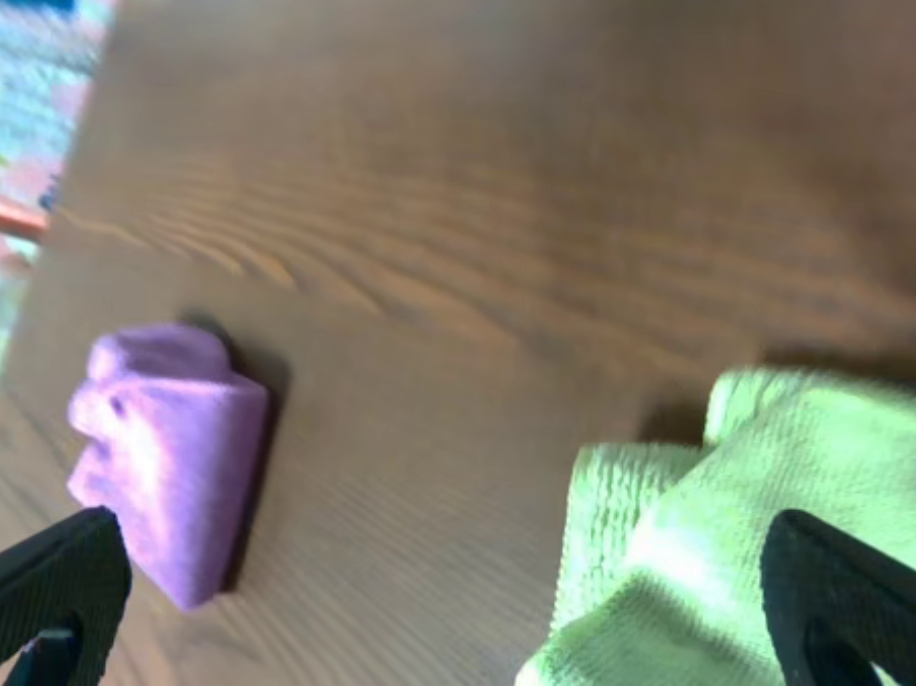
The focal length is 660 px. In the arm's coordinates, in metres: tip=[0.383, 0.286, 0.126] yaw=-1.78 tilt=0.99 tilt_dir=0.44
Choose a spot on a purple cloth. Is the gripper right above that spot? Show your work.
Purple cloth: pixel (167, 410)
Going straight down, the gripper lands at: (694, 546)
Offset right in the image ≈ -0.262 m
Offset up in the image ≈ 0.058 m
Image right, in the arm's axes = (cos(yaw), sin(yaw)) = (cos(-1.78), sin(-1.78)) = (-0.208, -0.978)
Image up, in the arm's axes = (-sin(yaw), cos(yaw)) = (0.978, -0.208)
Move = offset right · image right + offset up · image up = -0.262 · (-0.208, -0.978) + 0.058 · (0.978, -0.208) = (0.111, 0.244) m
Goal = tip + move = (0.383, 0.286) + (0.111, 0.244) = (0.494, 0.530) m
Distance to move = √(0.111² + 0.244²) = 0.268 m
Lined up (within 0.02 m)? 0.268 ≥ 0.02, so no
